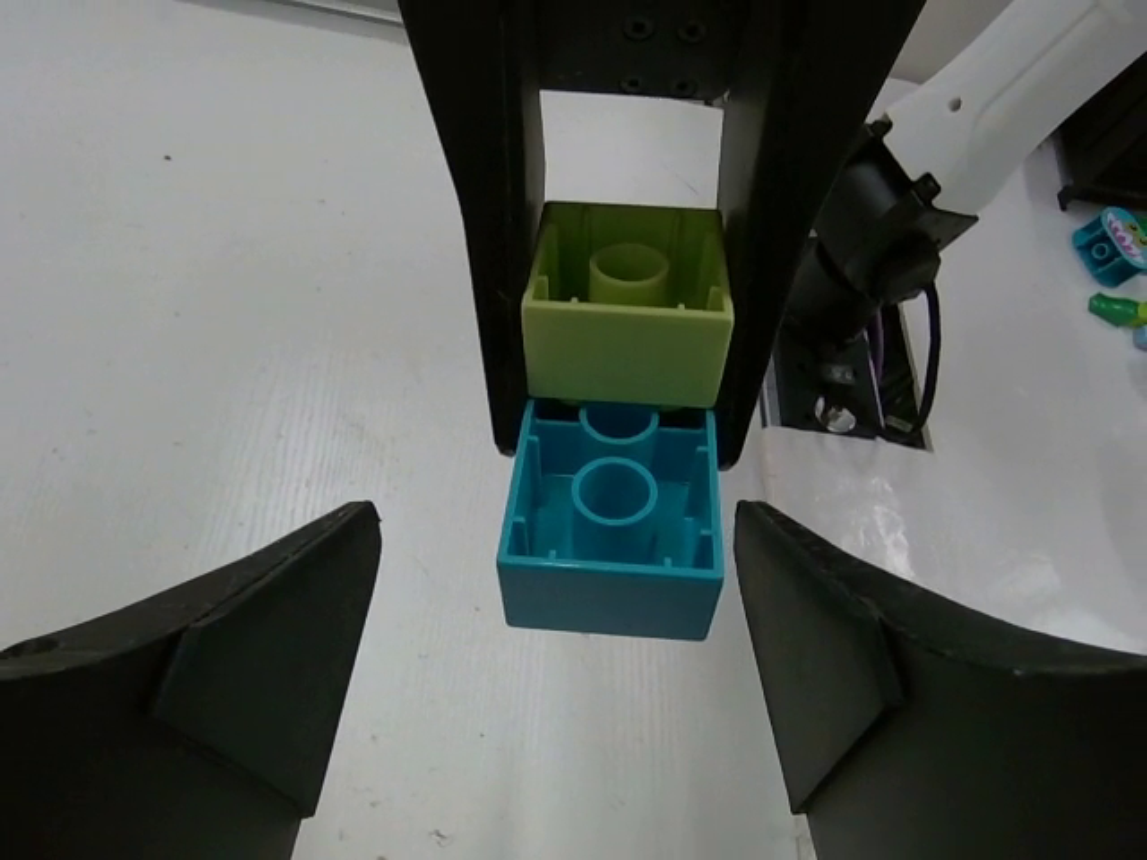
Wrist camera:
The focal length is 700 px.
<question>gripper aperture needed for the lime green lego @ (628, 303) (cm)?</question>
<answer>roughly 3.1 cm</answer>
